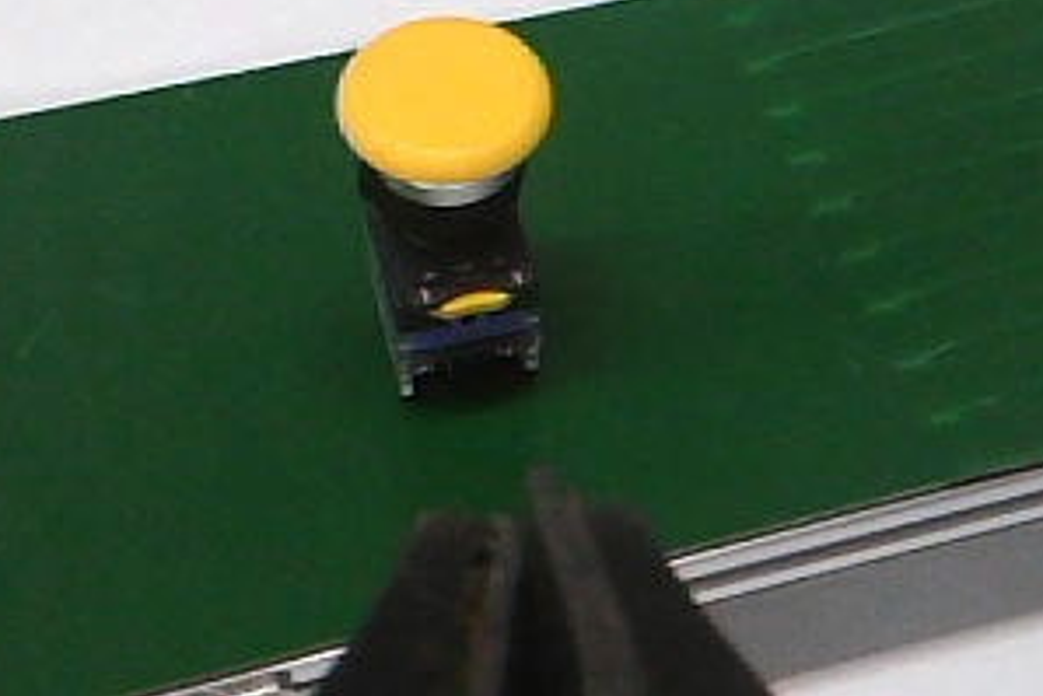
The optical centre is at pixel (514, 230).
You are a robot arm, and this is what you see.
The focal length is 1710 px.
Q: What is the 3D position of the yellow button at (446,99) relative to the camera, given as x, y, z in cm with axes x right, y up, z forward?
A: (-1.1, 2.2, 29.2)
